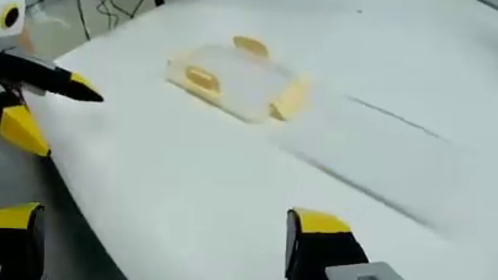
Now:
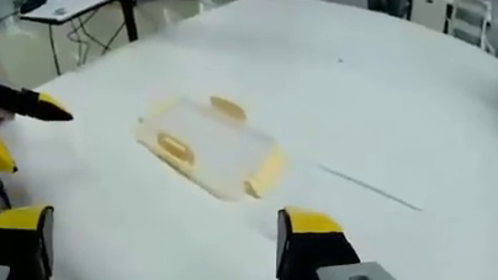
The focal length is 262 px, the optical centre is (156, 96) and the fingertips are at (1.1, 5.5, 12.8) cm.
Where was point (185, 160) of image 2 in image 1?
[212, 89]
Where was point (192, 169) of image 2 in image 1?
[219, 97]
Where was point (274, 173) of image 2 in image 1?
[299, 100]
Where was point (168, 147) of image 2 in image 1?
[195, 78]
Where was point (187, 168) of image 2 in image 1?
[214, 96]
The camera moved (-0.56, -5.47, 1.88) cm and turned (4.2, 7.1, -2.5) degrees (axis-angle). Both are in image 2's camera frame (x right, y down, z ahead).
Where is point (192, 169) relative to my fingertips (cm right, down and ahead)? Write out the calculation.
Match in image 1: (219, 97)
Lens distortion: small
Corrected for the turn = (219, 97) rotated by (-4.2, -7.1, 2.5) degrees = (185, 118)
Shift in y = 118 - 169 = -51 px
Pixels from centre = 118 - 96 = 22 px
Depth = (focal length · move down - pixels from centre · move ahead) / shift = (262 · (-5.47) - 22 · 1.88) / (-51) = (-1433.14 - 41.36) / (-51) = -1474.5 / (-51) = 28.9 cm
Right of the camera ≈ 4.1 cm
Down from the camera ≈ 8.3 cm
Offset = (right, down, depth) - fingertips = (4.1, 8.3, 28.9) - (1.1, 5.5, 12.8) = (3.0, 2.8, 16.1) cm
Between the fingers? no
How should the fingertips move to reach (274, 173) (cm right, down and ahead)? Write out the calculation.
Match in image 1: (299, 100)
Lens distortion: too large to triangulate
Depth by eye ≈ 25.9 cm
Right of the camera ≈ 12.9 cm
Down from the camera ≈ 8.4 cm
Offset = (right, down, depth) - fingertips = (12.9, 8.4, 25.9) - (1.1, 5.5, 12.8) = (11.8, 2.9, 13.1) cm
Between the fingers? no
